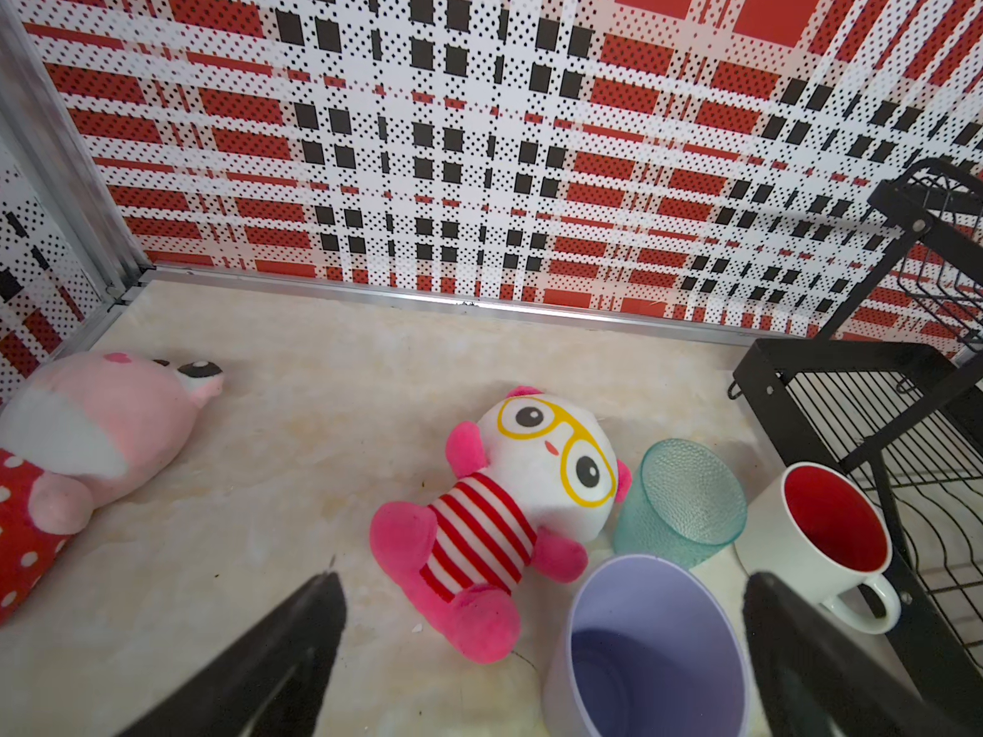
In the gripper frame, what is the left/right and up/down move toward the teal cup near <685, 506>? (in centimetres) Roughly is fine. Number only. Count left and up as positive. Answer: -10, -12
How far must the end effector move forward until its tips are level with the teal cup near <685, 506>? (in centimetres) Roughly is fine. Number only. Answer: 15
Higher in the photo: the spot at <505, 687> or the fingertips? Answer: The fingertips.
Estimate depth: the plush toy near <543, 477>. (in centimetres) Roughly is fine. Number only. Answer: 30
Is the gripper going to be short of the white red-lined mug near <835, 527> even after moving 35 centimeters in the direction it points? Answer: No.
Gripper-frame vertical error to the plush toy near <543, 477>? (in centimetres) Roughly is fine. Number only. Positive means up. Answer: -12
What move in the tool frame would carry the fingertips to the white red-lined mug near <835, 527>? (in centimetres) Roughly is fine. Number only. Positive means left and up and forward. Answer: -25, -19, 20
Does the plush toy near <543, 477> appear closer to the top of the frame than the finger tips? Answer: Yes.
